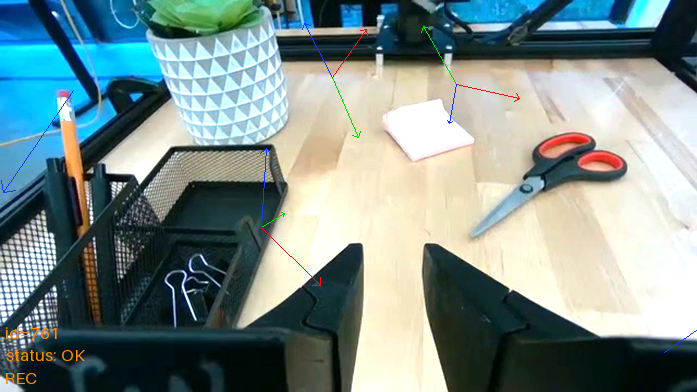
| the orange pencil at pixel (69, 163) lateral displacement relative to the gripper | Left: 7.1 in |
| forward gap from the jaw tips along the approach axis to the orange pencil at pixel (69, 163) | 4.2 in |
